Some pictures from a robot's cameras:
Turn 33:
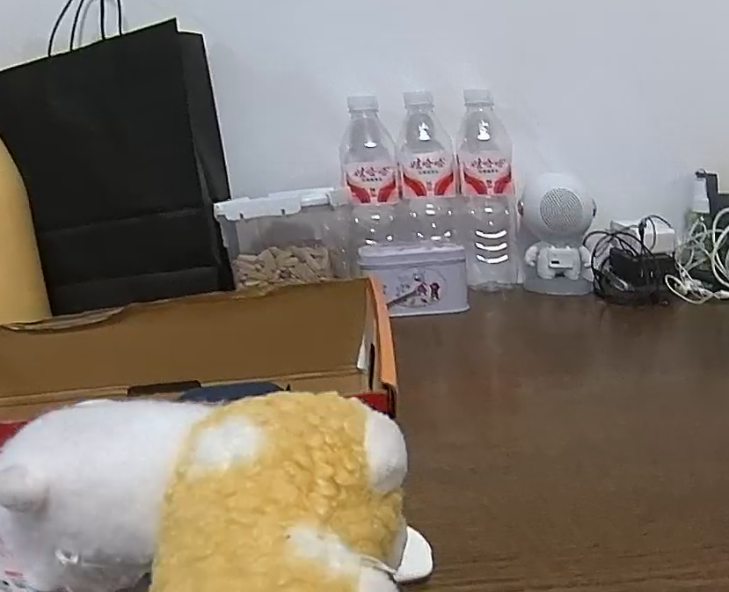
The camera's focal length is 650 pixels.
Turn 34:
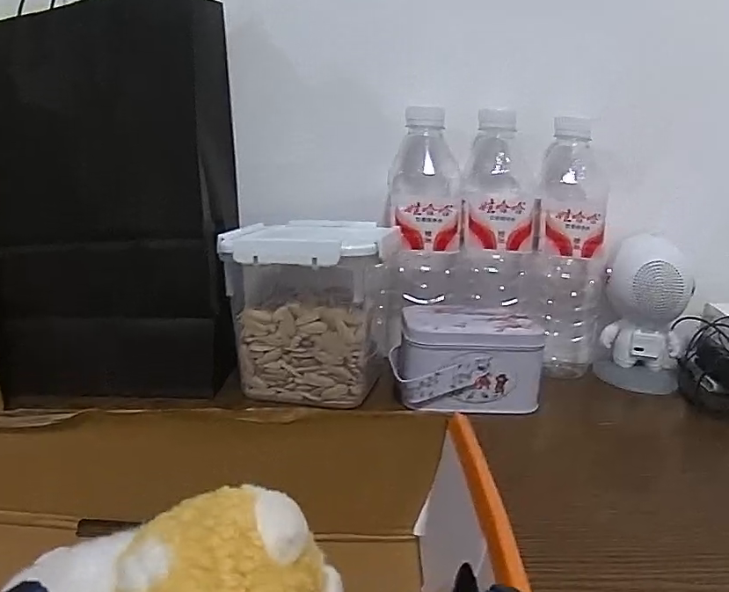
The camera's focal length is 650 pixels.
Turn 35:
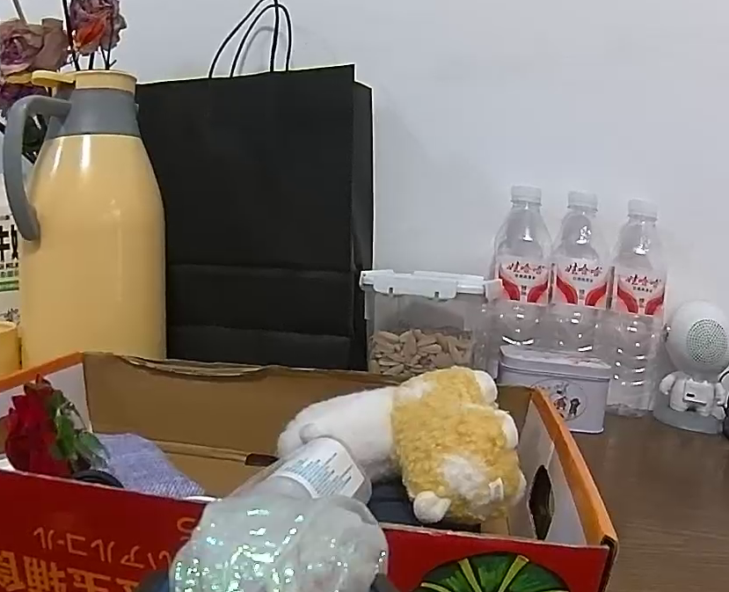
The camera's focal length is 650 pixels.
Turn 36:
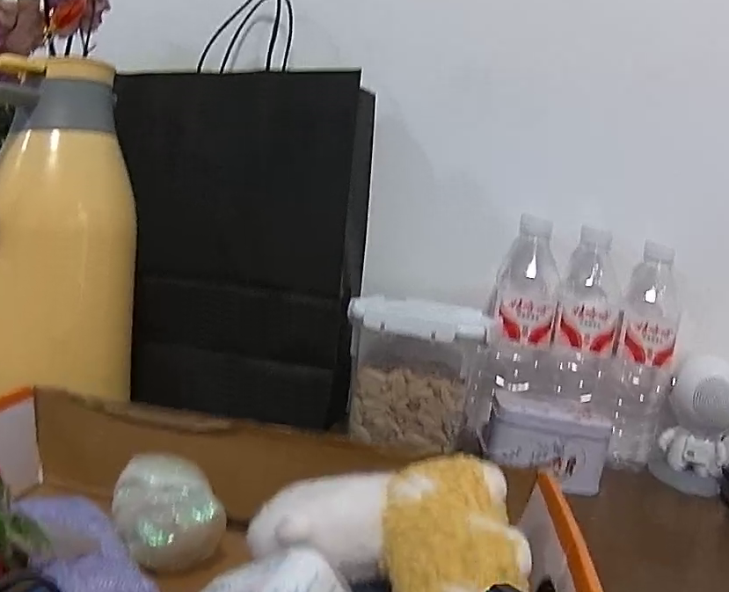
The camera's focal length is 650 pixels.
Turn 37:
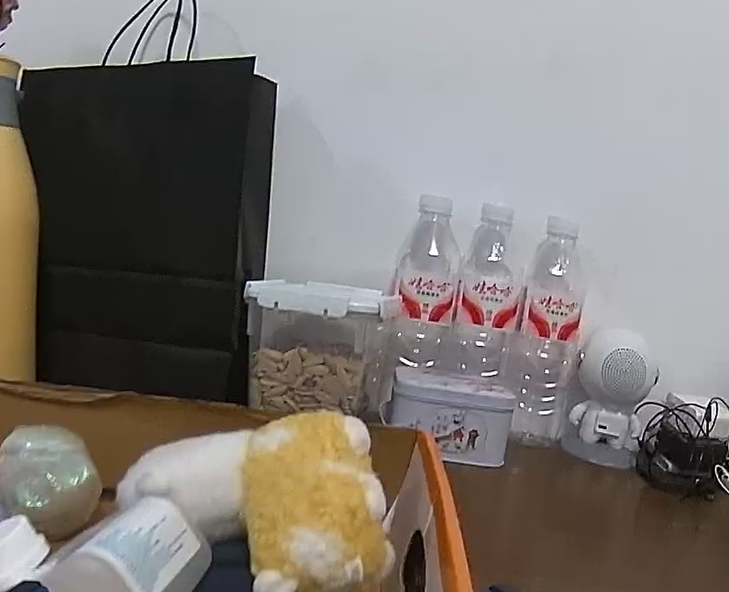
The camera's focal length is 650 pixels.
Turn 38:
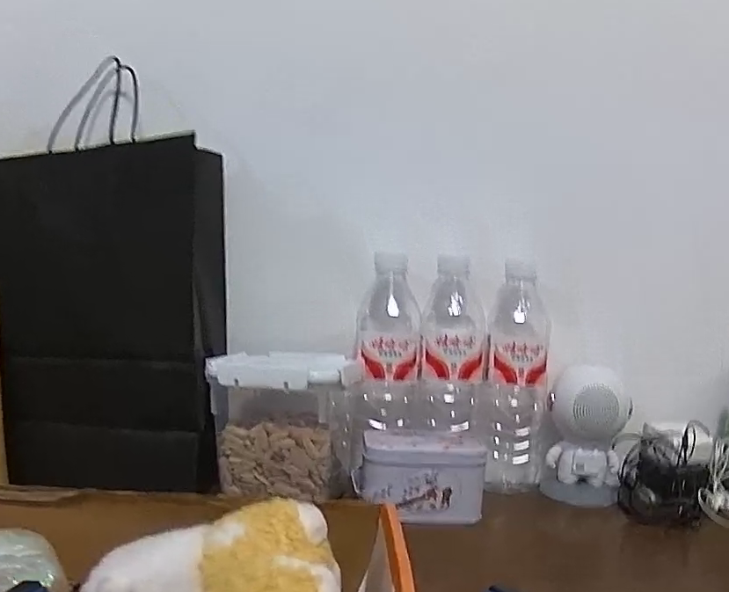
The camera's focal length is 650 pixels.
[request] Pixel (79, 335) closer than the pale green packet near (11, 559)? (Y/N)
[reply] N.
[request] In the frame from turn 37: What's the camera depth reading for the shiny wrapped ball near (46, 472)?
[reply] 283 mm.
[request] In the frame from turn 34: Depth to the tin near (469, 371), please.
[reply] 464 mm.
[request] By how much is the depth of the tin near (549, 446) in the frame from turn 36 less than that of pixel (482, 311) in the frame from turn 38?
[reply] 107 mm.
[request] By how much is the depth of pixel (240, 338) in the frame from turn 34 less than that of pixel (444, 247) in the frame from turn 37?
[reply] 151 mm.
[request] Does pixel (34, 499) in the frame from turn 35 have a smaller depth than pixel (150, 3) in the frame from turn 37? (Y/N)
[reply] Y.
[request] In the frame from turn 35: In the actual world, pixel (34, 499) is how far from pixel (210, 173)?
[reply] 477 mm.
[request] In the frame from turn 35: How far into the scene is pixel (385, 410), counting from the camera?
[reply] 329 mm.
